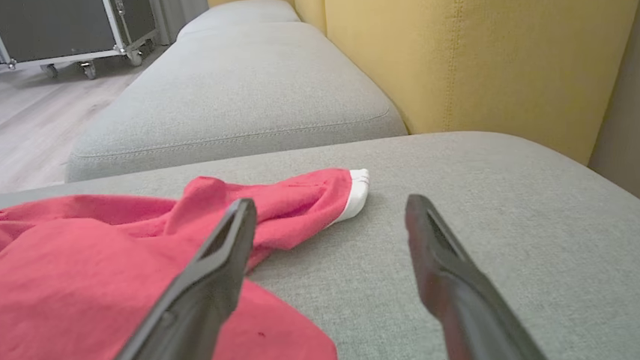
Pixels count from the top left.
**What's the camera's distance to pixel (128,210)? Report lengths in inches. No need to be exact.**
10 inches

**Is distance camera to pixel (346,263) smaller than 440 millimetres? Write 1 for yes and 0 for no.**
1

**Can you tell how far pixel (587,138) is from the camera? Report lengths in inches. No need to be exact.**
23 inches

